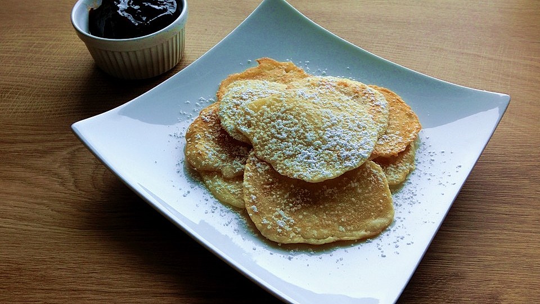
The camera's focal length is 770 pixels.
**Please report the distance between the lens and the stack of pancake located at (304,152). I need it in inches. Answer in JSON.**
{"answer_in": 18.7}

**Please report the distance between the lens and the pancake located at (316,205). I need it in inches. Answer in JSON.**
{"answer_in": 18.5}

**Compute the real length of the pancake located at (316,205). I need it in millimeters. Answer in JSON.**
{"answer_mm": 91}

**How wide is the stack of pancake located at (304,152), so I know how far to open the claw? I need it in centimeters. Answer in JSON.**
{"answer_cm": 14.3}

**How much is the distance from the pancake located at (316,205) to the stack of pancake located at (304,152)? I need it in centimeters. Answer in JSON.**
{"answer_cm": 3.3}

